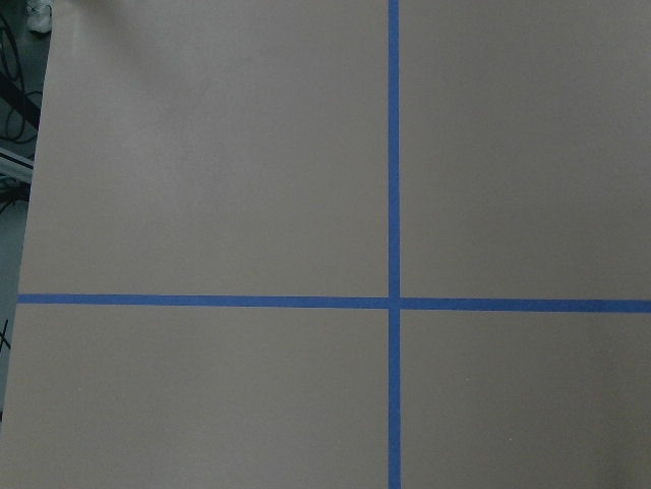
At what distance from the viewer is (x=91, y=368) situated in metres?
0.456

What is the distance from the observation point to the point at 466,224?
40.5 cm

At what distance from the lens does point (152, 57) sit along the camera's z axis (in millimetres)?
504

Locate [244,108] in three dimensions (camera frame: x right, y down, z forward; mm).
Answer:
(-81, -138, 470)

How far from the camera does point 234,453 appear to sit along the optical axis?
414 millimetres

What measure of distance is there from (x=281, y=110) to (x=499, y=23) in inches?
8.49

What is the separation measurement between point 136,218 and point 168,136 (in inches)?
3.53

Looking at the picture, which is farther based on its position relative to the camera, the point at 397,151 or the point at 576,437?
the point at 397,151

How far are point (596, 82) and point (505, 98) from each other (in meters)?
0.075

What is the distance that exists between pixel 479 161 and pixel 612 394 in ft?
0.696

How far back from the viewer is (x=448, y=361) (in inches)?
15.33

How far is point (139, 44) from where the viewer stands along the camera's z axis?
20.08 inches

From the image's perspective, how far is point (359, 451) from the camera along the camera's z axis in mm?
392

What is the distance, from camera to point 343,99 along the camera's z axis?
17.67 inches

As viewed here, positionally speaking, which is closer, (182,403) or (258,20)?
(182,403)

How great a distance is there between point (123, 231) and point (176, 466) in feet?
0.748

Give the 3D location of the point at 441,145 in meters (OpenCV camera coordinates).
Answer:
(0.103, -0.091, 0.421)

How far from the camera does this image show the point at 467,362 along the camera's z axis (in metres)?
0.386

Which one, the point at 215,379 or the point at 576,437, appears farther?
the point at 215,379

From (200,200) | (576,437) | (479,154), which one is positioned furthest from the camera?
(200,200)

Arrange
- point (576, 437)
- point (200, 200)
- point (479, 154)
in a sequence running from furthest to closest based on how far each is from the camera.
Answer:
point (200, 200)
point (479, 154)
point (576, 437)

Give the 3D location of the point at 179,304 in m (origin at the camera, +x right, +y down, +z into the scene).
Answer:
(-0.139, 0.054, 0.448)

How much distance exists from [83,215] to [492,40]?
0.433 metres
